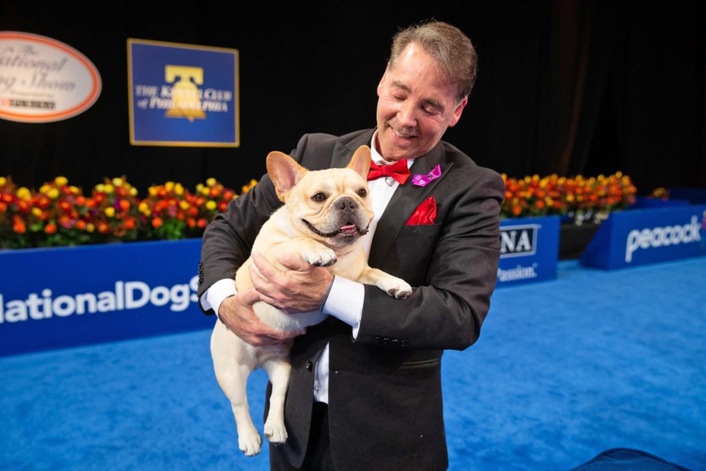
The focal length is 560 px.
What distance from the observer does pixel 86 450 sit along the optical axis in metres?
2.77

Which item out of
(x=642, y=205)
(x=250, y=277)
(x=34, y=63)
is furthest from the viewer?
(x=642, y=205)

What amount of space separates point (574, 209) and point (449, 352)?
4.02 meters

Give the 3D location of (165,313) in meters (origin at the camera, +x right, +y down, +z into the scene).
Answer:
(-1.46, 0.61, 4.34)

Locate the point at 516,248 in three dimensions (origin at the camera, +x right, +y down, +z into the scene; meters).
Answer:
(1.76, 0.14, 6.01)

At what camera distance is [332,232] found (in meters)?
1.30

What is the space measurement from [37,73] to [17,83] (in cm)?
20

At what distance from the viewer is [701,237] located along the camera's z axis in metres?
7.92

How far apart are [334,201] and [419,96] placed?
337 mm

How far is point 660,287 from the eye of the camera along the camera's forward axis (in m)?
6.22

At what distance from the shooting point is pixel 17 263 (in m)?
3.80

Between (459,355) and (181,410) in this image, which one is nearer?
(181,410)

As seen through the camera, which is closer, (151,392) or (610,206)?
(151,392)

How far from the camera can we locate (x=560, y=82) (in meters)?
8.88

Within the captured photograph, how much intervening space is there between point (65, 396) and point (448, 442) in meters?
2.25

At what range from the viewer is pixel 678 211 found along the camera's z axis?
7434mm

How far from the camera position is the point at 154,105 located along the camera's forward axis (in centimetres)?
580

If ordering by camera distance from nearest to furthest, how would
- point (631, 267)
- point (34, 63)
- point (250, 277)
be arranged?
point (250, 277), point (34, 63), point (631, 267)

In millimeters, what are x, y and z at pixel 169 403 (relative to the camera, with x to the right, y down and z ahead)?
(-1076, 986, 3277)

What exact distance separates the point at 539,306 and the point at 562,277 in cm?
135

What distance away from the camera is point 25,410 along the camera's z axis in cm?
314

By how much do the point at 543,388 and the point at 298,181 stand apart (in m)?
2.84

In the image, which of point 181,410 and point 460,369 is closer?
point 181,410
